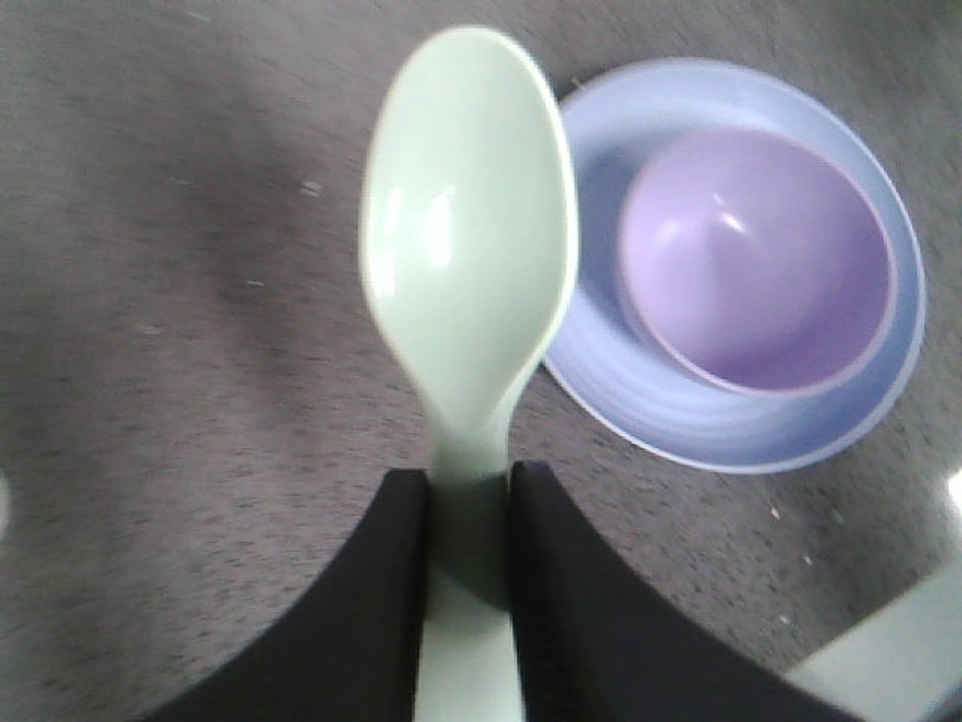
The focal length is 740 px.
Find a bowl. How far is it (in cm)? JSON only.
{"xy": [756, 259], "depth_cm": 39.0}
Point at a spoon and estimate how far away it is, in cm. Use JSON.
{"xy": [469, 214], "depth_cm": 13.8}
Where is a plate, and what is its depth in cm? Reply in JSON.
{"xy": [639, 106], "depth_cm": 40.1}
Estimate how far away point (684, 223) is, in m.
0.389
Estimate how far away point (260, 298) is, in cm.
36.2
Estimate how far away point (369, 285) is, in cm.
13.6
